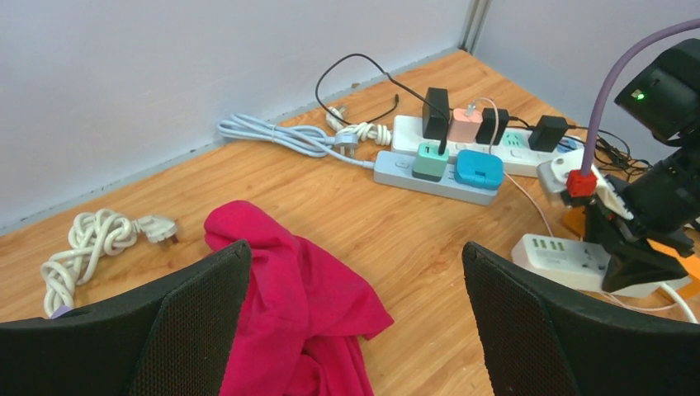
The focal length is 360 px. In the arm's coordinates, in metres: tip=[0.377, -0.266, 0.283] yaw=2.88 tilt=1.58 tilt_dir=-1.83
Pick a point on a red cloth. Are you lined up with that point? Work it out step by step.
Red cloth: pixel (312, 305)
Going straight down, the gripper lands at: (346, 383)
Offset right in the picture: about -0.034 m
Offset up in the picture: about 0.058 m
Picture right, in the arm's axes = (cos(yaw), sin(yaw)) = (cos(2.88), sin(2.88)) = (-0.966, 0.259)
Picture up, in the arm's axes = (-sin(yaw), cos(yaw)) = (-0.259, -0.966)
Move = offset right * picture right + offset up * picture up = -0.034 * (-0.966, 0.259) + 0.058 * (-0.259, -0.966) = (0.018, -0.065) m
Target = tip + move = (0.377, -0.266) + (0.018, -0.065) = (0.395, -0.331) m
Distance to move = sqrt(0.018^2 + (-0.065)^2) = 0.067 m
Lined up (within 0.02 m)? 0.067 >= 0.02, so no
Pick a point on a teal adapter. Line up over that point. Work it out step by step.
Teal adapter: pixel (431, 161)
Going straight down, the gripper lands at: (346, 383)
Offset right in the picture: about 0.101 m
Offset up in the picture: about 0.261 m
Picture right, in the arm's axes = (cos(yaw), sin(yaw)) = (cos(2.88), sin(2.88)) = (-0.966, 0.259)
Picture up, in the arm's axes = (-sin(yaw), cos(yaw)) = (-0.259, -0.966)
Move = offset right * picture right + offset up * picture up = 0.101 * (-0.966, 0.259) + 0.261 * (-0.259, -0.966) = (-0.165, -0.226) m
Target = tip + move = (0.377, -0.266) + (-0.165, -0.226) = (0.212, -0.492) m
Distance to move = sqrt((-0.165)^2 + (-0.226)^2) = 0.280 m
Lined up to begin with (within 0.02 m)? 0.280 >= 0.02, so no
